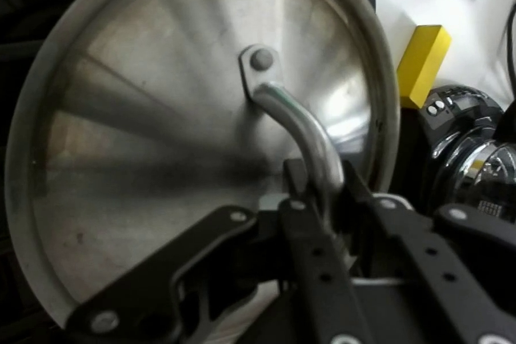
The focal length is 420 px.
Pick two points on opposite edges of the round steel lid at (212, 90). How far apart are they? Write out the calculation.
Real size ~ 17.3 cm
Endpoints: (6, 177), (377, 21)
Apparent size = sqrt((377 - 6)**2 + (177 - 21)**2) = 402 px
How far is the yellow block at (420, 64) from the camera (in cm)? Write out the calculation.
Real size ~ 3.7 cm
Endpoints: (402, 57), (437, 72)
Apparent size = sqrt((437 - 402)**2 + (72 - 57)**2) = 38 px
Depth = focal length * real size / apparent size = 420 * 3.7 / 38 = 40.9 cm
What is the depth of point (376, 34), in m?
0.206
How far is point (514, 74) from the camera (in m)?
0.522
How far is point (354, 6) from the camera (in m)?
0.195
